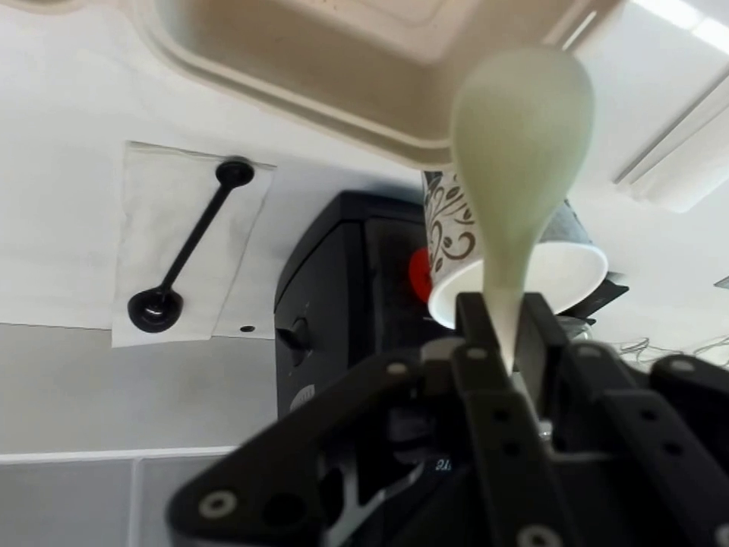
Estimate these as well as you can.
the surface at [415, 305] behind the surface at [142, 80] (depth) - 0.053 metres.
the surface at [43, 135] z distance from camera - 0.295 metres.
the surface at [651, 88]-the surface at [68, 414] closer to camera - The surface at [651, 88].
depth of the surface at [627, 44] - 0.289 metres.
